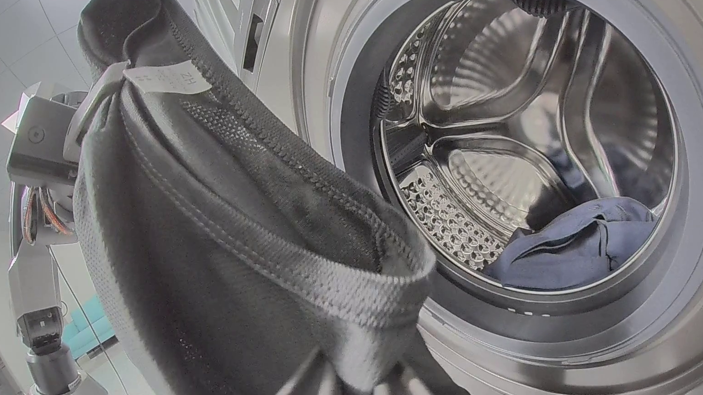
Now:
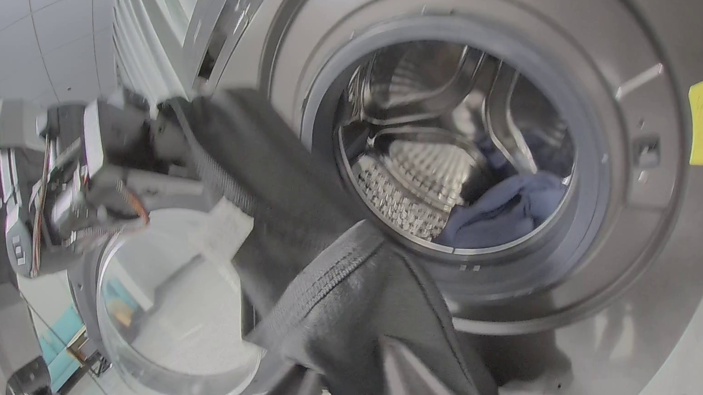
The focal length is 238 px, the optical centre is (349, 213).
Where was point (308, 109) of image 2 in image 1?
[336, 89]
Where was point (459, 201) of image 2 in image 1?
[524, 226]
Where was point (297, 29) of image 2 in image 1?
[325, 3]
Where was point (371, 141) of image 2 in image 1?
[429, 148]
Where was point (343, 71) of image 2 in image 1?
[374, 36]
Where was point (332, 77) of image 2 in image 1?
[360, 44]
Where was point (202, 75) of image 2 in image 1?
[246, 66]
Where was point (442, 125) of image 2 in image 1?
[509, 133]
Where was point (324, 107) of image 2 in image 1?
[355, 87]
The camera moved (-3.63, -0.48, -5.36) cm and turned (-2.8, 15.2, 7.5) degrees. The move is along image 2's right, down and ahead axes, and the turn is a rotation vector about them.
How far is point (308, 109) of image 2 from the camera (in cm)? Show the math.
Same point in image 1: (336, 89)
Lens distortion: too large to triangulate
Depth ≈ 24.6 cm
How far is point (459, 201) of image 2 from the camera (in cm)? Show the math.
Same point in image 1: (524, 226)
Lens distortion: too large to triangulate
Depth ≈ 54.8 cm
